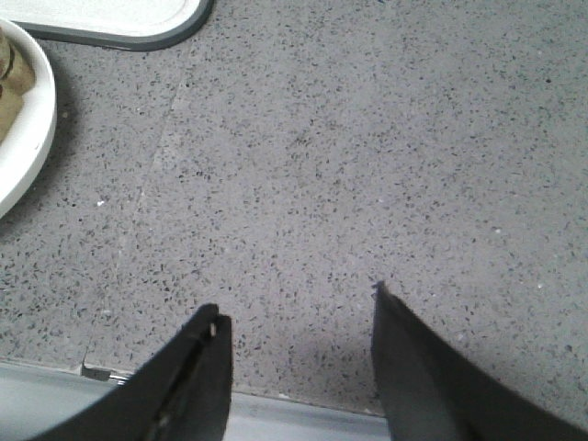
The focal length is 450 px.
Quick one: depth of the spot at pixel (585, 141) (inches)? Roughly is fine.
~11 in
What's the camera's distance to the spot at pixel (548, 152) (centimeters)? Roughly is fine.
~27 cm
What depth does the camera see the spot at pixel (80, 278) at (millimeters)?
~233 mm
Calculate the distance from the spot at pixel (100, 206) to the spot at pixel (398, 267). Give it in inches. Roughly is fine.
~7 in
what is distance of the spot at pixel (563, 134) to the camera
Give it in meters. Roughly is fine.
~0.28 m
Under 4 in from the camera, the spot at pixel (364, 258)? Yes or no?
No
